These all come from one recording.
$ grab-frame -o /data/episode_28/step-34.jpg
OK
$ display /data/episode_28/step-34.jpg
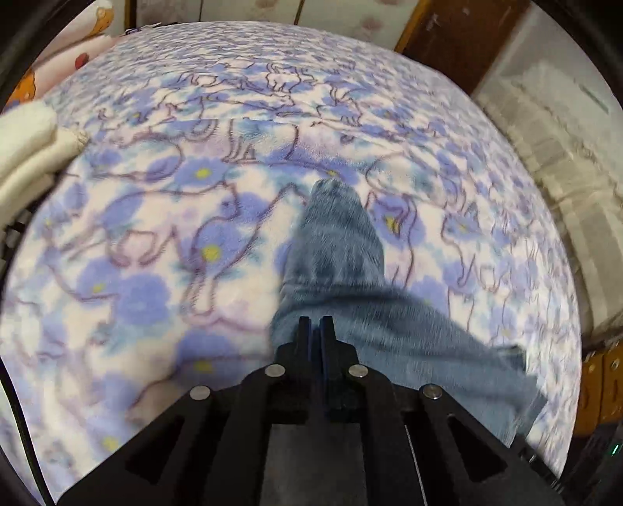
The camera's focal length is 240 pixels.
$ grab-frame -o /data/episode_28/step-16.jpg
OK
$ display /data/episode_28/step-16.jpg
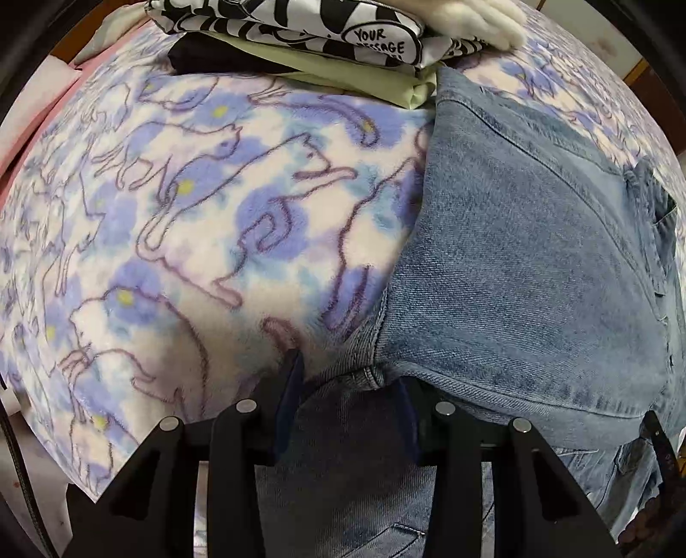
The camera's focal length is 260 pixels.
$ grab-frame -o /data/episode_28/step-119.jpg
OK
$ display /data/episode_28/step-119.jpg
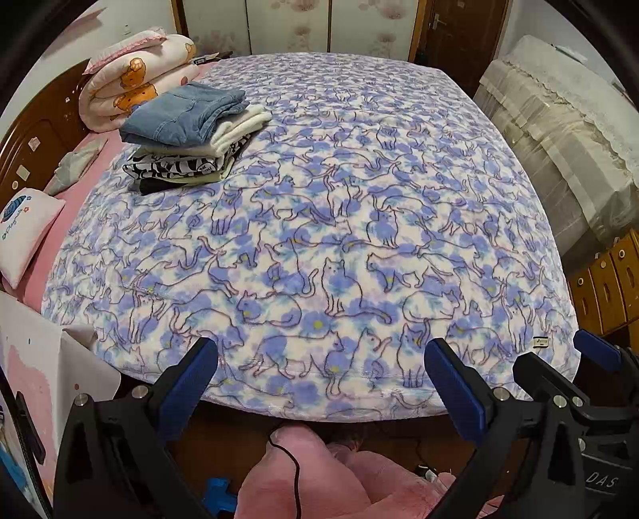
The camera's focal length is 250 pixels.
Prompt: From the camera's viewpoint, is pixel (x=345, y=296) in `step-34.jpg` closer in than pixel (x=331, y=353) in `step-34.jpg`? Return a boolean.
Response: False

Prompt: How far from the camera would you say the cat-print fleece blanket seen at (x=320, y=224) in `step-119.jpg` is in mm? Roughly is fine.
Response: 457

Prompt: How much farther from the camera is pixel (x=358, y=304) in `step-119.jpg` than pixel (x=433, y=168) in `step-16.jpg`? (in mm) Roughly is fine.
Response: 258

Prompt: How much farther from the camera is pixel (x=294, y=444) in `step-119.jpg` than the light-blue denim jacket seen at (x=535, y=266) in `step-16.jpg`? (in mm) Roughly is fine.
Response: 218

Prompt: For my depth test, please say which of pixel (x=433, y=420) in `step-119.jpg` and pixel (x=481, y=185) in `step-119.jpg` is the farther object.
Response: pixel (x=433, y=420) in `step-119.jpg`

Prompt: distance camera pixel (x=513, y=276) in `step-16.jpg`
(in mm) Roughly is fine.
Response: 108

